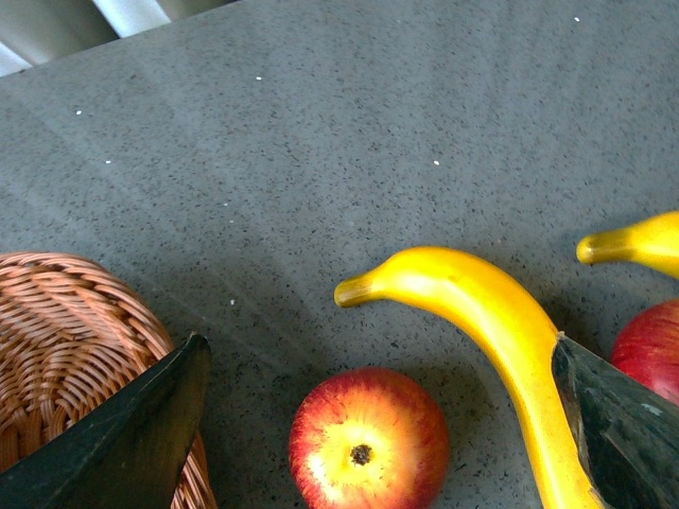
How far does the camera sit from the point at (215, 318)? 27.4 centimetres or so.
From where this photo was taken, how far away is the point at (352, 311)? I'd estimate 26.4 centimetres.
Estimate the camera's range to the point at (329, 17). About 38.2 centimetres.
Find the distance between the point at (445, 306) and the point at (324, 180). approx 13.3 centimetres
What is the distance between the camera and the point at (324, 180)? The camera is 30.7 centimetres from the point at (324, 180).
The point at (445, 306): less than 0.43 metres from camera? Yes.
